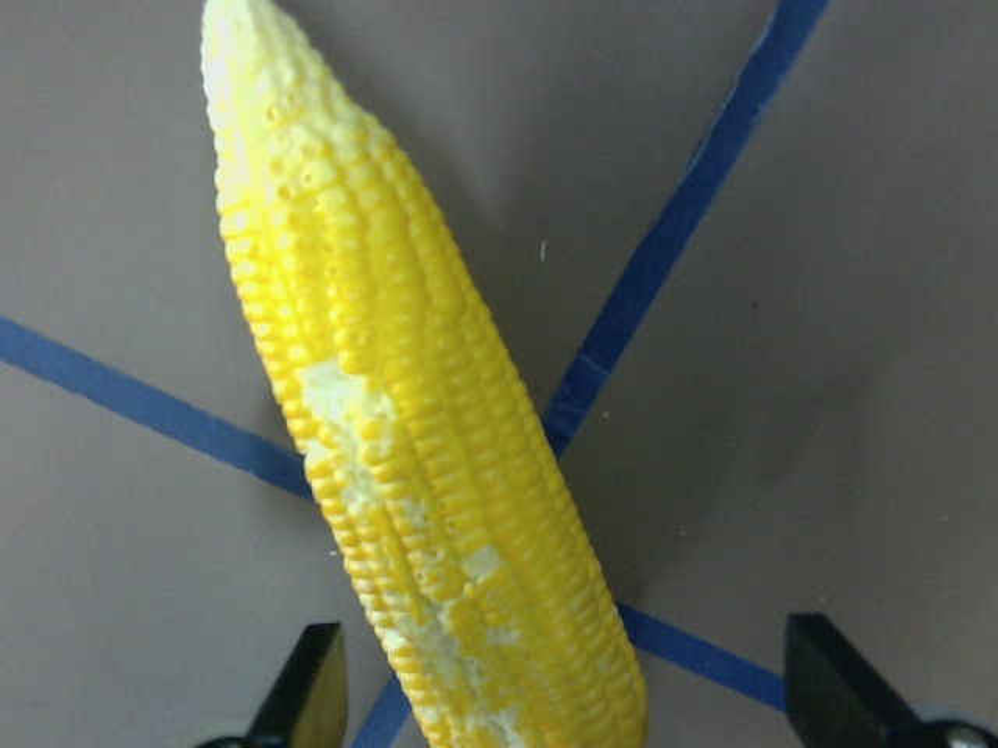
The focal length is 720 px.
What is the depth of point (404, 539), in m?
0.15
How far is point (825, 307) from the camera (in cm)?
18.6
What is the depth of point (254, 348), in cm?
18.0
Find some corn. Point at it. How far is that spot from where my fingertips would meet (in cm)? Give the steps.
Where the fingertips would meet: pixel (559, 636), depth ≈ 16.0 cm
Corn: pixel (407, 469), depth ≈ 14.6 cm
Ahead = object depth - fingertip depth = 14.6 - 16.0 = -1.4 cm
Right of the fingertips ≈ -3.2 cm
Down from the fingertips ≈ -3.9 cm
Total distance = √(ahead² + right² + down²) = √((-1.4)² + (-3.2)² + (-3.9)²) = 5.2 cm
